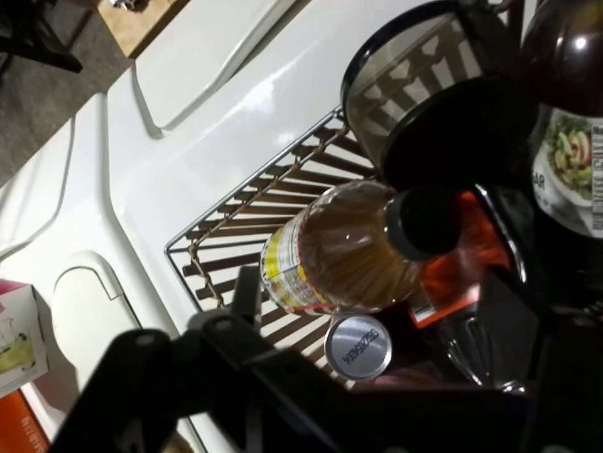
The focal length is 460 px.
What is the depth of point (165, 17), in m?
0.574
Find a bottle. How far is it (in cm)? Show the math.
Position in the image: (347, 255)
Endpoints: (358, 181), (361, 311)
Span in the image = √((361 − 358)² + (311 − 181)²) = 130 px
Actual span ≈ 6.1 cm
Depth = focal length × actual span / span in the image = 460 × 6.1 / 130 = 21.6 cm
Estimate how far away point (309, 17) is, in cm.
36.9
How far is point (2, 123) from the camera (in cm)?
189.5
